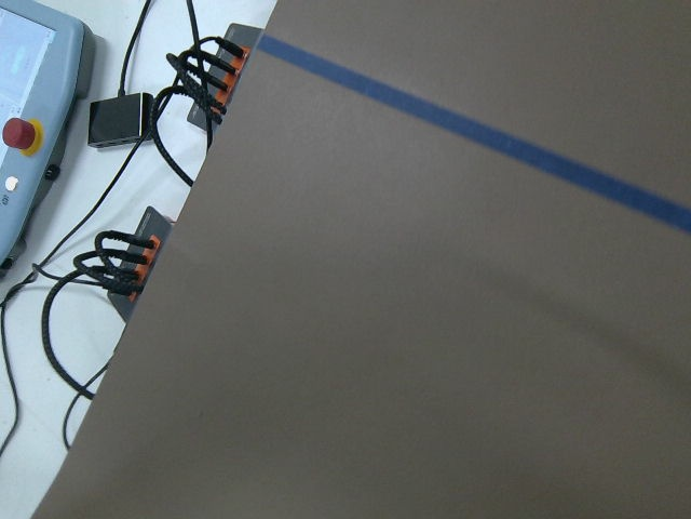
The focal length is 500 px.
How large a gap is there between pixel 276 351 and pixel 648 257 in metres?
0.195

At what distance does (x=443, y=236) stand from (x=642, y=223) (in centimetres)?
9.1

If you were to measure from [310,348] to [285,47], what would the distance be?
18.3 cm

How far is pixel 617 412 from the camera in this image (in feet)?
0.733

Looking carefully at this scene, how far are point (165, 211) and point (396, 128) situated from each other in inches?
10.68

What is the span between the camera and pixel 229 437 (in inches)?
11.61

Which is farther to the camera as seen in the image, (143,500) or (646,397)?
(143,500)

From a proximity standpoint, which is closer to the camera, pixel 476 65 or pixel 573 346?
pixel 573 346

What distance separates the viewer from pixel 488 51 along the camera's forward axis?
261mm

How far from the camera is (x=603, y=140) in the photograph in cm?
23.7

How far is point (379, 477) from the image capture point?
26.0cm

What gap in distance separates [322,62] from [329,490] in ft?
0.797

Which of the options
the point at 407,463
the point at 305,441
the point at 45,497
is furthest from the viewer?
the point at 45,497

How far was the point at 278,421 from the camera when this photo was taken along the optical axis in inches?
11.20

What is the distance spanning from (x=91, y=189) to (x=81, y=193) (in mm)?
13

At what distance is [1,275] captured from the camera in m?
0.531

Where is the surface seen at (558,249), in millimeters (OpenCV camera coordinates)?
(101, -4, 239)

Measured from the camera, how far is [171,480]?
306 millimetres

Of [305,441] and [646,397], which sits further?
[305,441]

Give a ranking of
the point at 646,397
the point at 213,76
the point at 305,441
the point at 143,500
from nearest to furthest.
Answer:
the point at 646,397 → the point at 305,441 → the point at 143,500 → the point at 213,76

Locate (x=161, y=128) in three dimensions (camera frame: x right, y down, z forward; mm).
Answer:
(-176, -123, 472)

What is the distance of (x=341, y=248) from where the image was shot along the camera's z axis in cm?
28.1

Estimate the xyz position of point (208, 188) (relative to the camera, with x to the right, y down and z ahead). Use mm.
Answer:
(-88, -44, 318)
